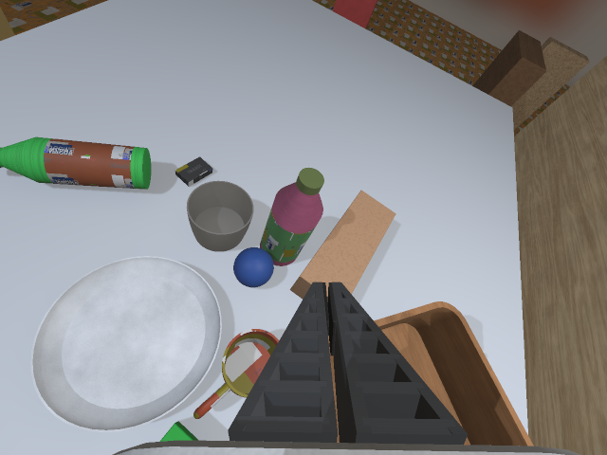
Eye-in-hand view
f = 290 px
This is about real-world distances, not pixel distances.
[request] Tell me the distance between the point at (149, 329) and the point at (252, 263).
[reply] 15 centimeters
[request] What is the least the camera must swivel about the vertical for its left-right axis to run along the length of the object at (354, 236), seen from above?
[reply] 57°
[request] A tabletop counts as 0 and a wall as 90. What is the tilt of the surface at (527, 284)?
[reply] 90°
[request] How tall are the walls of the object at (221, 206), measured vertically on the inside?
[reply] 6 centimeters
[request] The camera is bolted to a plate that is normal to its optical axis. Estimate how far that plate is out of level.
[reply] 35°
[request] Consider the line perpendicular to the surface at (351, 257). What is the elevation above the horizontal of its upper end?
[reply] 90°
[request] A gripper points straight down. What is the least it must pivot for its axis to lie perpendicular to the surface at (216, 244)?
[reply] 84°
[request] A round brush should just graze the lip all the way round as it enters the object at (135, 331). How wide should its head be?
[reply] 19 centimeters
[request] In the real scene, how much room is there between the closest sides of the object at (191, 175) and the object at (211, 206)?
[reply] 5 centimeters
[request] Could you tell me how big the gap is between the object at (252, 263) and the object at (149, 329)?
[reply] 3 centimeters
